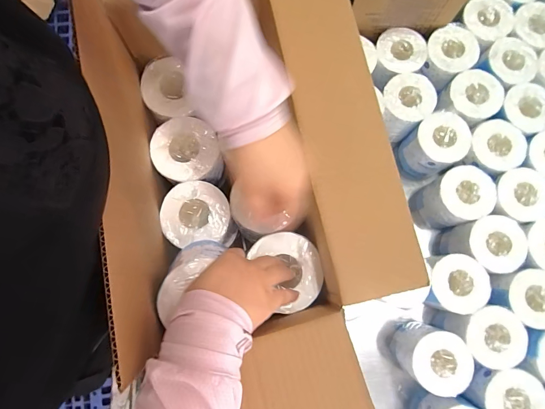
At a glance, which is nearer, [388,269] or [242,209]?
[388,269]

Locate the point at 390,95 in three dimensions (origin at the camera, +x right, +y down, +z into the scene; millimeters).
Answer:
(230, -213, 638)

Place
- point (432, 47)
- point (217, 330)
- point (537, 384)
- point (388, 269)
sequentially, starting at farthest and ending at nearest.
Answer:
point (432, 47) > point (537, 384) > point (388, 269) > point (217, 330)

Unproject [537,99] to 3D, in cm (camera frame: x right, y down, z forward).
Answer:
(50.4, -20.1, 62.5)

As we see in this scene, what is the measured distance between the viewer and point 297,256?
40.0 cm

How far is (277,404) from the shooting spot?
0.32 metres

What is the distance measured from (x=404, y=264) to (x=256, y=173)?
0.633 ft

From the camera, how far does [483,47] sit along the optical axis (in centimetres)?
66.4

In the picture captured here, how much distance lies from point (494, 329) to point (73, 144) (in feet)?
2.11

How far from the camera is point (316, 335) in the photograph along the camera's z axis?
33.2 cm

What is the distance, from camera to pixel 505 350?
532 millimetres

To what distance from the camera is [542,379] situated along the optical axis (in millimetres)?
531

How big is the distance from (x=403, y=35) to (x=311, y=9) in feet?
1.08

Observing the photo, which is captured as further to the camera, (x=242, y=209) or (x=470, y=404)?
(x=470, y=404)

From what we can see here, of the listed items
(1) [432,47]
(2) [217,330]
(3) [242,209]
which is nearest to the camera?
(2) [217,330]

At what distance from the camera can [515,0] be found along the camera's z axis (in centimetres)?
66.9

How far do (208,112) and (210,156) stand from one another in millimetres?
186

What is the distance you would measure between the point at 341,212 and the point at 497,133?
437 millimetres

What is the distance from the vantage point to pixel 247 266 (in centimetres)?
34.1

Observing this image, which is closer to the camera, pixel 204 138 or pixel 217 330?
pixel 217 330

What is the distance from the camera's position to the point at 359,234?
1.233 feet

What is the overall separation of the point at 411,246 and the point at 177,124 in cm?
35.8

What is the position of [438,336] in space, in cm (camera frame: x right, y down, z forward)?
(27.5, 22.0, 54.4)
